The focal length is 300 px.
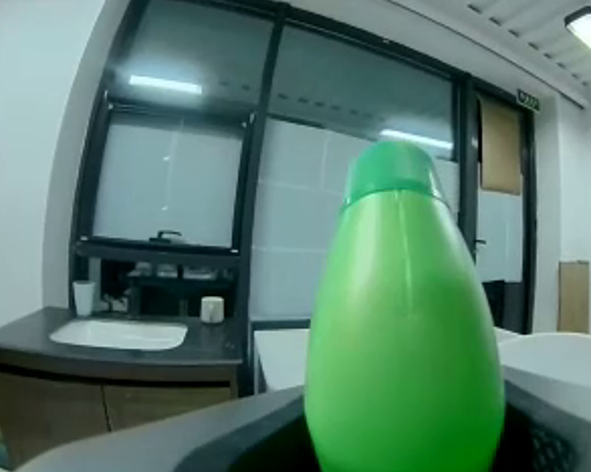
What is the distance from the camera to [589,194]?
202.4cm

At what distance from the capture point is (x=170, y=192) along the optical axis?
5.535ft

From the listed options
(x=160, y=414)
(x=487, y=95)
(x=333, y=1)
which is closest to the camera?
(x=160, y=414)

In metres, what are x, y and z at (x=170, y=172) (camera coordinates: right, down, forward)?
(-0.688, -0.334, 1.687)

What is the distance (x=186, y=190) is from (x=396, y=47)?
171.3 cm

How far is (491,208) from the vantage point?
2.129 metres

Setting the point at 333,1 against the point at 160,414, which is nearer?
the point at 160,414

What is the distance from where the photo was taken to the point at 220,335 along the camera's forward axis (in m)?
1.052

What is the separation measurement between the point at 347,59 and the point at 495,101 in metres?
1.388

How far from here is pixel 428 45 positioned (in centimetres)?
184.1

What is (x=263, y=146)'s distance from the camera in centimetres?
179.0

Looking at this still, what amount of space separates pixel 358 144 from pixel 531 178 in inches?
68.71

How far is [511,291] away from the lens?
7.233 feet

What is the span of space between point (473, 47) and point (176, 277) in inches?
97.20

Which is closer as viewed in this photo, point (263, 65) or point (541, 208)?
point (263, 65)

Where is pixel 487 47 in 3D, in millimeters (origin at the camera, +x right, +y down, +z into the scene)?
(1294, -1388, 1667)

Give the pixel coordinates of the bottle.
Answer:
(402, 392)

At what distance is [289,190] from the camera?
5.993 feet
